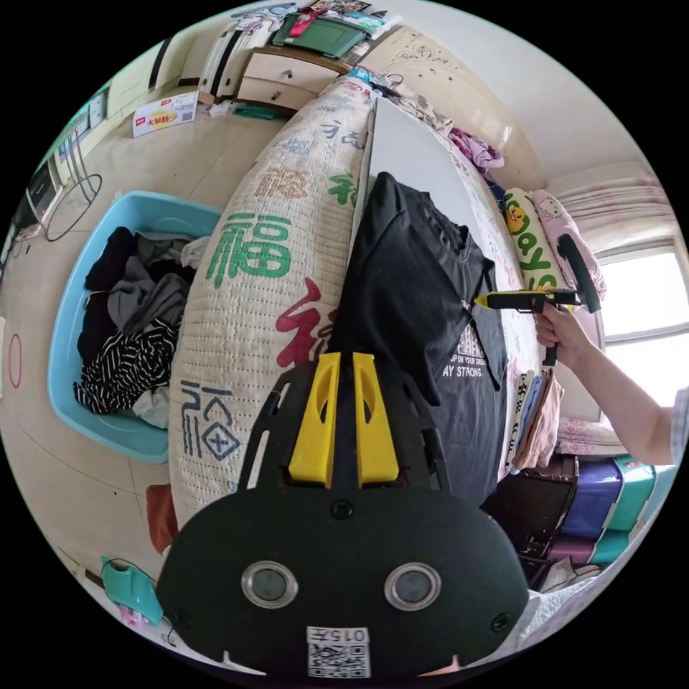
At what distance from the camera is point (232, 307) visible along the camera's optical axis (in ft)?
0.590

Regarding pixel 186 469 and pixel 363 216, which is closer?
pixel 186 469

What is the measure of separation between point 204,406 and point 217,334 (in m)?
0.070

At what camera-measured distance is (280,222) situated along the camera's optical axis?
0.702ft

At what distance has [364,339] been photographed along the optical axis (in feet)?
0.733

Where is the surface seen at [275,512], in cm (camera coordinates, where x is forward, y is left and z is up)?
(4.3, 2.0, -4.5)

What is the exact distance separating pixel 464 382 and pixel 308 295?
30.9cm

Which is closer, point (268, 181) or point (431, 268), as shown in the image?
point (268, 181)

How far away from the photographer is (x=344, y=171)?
0.914ft

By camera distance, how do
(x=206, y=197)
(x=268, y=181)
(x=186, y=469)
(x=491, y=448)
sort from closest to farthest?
(x=186, y=469), (x=268, y=181), (x=206, y=197), (x=491, y=448)

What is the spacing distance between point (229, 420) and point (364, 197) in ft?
1.187

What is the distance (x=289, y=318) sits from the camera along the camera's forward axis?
20.5 cm

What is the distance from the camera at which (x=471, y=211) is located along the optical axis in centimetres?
54.5

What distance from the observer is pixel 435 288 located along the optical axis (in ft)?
0.999

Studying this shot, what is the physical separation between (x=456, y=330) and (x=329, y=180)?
0.327 metres

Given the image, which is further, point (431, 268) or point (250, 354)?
point (431, 268)

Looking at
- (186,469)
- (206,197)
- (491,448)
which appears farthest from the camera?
(491,448)

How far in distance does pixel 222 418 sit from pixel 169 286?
42.9 centimetres

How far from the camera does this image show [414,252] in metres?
0.294

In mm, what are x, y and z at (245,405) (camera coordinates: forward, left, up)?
(172, 95, -52)

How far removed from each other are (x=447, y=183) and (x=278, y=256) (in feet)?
2.237

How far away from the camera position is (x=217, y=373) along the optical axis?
0.547 ft

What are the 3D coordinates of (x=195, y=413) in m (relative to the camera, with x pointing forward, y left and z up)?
(0.155, 0.144, -0.059)
